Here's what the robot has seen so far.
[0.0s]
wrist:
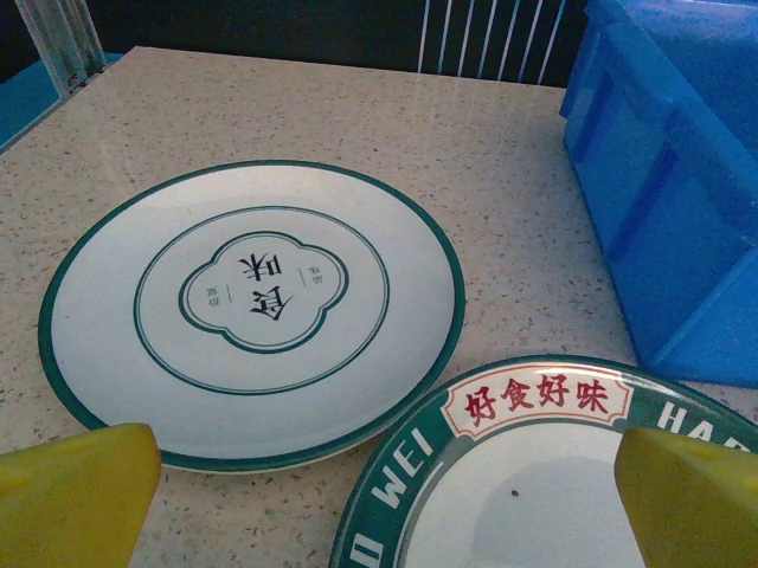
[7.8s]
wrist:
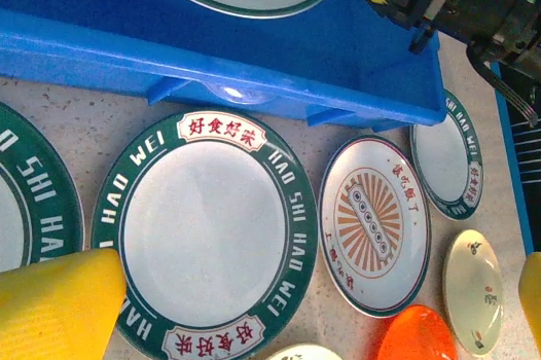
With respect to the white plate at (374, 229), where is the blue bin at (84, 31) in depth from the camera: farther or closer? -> closer
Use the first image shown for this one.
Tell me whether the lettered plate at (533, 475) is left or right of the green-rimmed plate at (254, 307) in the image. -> right
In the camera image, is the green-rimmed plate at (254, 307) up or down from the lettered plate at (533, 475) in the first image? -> up
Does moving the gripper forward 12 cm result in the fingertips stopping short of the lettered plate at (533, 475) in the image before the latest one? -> no
